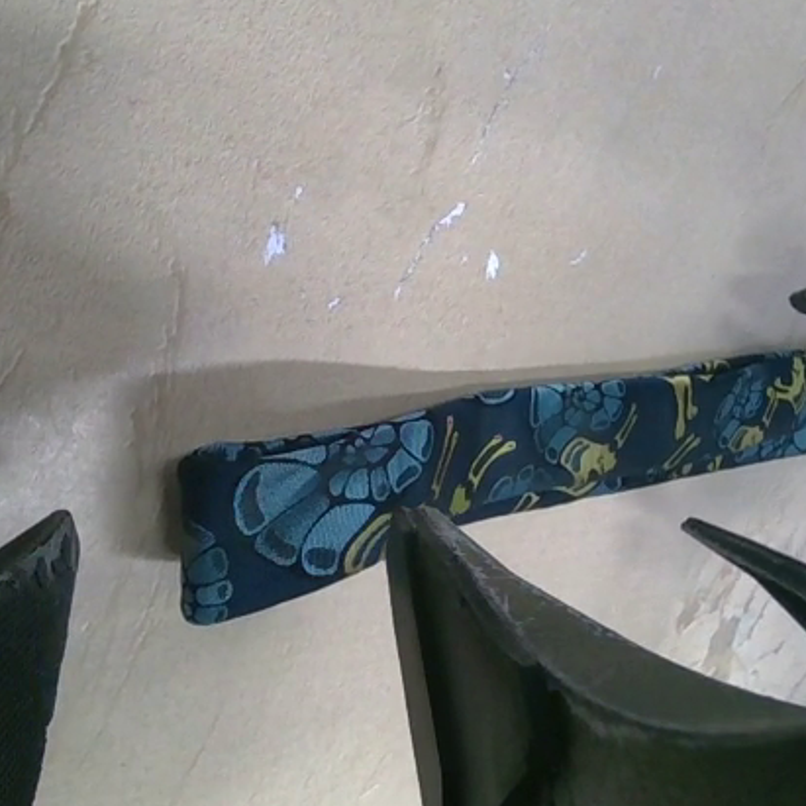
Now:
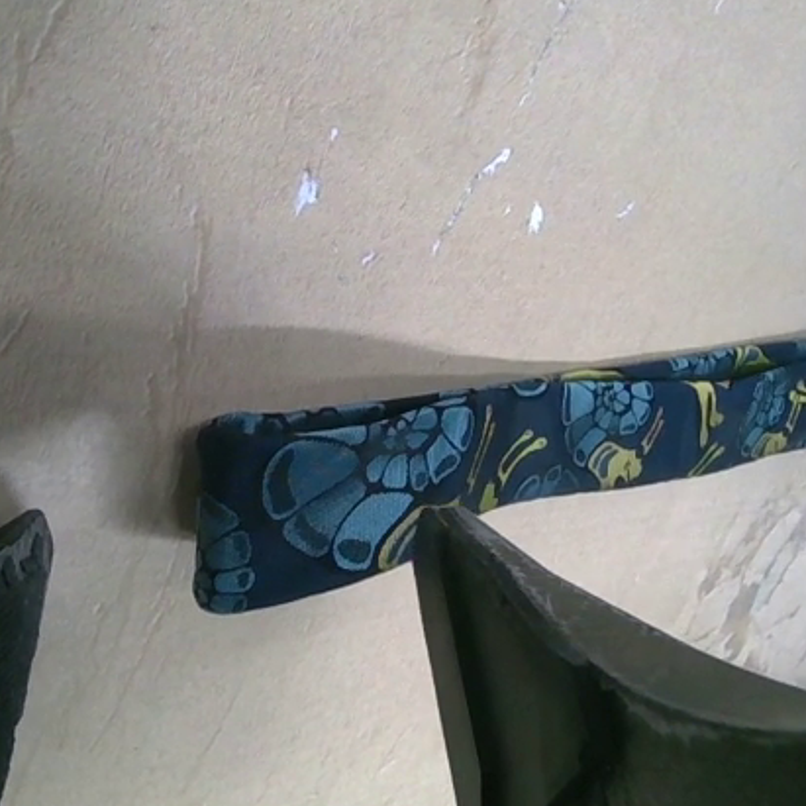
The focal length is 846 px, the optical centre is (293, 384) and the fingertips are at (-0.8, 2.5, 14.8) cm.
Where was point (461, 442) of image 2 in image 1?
[422, 452]
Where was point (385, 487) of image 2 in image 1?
[347, 499]
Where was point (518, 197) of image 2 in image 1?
[474, 246]
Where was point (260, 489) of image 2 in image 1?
[233, 509]
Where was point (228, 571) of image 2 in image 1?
[208, 585]
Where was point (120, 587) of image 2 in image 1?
[107, 607]
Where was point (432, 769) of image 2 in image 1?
[410, 796]
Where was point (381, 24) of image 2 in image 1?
[339, 95]
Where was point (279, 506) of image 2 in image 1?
[250, 523]
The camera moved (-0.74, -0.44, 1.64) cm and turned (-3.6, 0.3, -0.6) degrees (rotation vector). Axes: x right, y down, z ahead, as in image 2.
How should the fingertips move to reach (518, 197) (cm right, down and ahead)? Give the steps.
Match in image 1: (474, 246)
Lens distortion: small
Corrected for the turn = (474, 246) rotated by (3.6, -0.3, 0.6) degrees = (473, 193)
Disparity in x = 473 - 518 = -45 px
Pixels from centre = 473 - 293 = 180 px
Depth = (focal length × move right - pixels from centre × move ahead) / disparity = (846 × (-0.74) - 180 × 1.64) / (-45) = (-626.04 - 295.2) / (-45) = -921.24 / (-45) = 20.5 cm
Right of the camera = (x - centre x) × depth / focal length = (518 - 293) × 20.5 / 846 = 5.5 cm
Down from the camera = (y - centre y) × depth / focal length = (197 - 384) × 20.5 / 846 = -4.5 cm
From the fingertips = (right, down, depth) - fingertips = (5.5, -4.5, 20.5) - (-0.8, 2.5, 14.8) = (6.3, -7.0, 5.7) cm
Is that point where the fingertips would close? no
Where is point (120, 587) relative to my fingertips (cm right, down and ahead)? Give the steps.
Match in image 1: (107, 607)
Lens distortion: small
Corrected for the turn = (107, 607) rotated by (3.6, -0.3, 0.6) degrees = (103, 549)
Disparity in y = 549 - 587 = -38 px
Pixels from centre = 549 - 384 = 165 px
Depth = (focal length × move down - pixels from centre × move ahead) / disparity = (846 × (-0.44) - 165 × 1.64) / (-38) = (-372.24 - 270.6) / (-38) = -642.84 / (-38) = 16.9 cm
Right of the camera = (x - centre x) × depth / focal length = (120 - 293) × 16.9 / 846 = -3.5 cm
Down from the camera = (y - centre y) × depth / focal length = (587 - 384) × 16.9 / 846 = 4.1 cm
From the fingertips = (right, down, depth) - fingertips = (-3.5, 4.1, 16.9) - (-0.8, 2.5, 14.8) = (-2.7, 1.6, 2.1) cm
Is that point where the fingertips would close? no
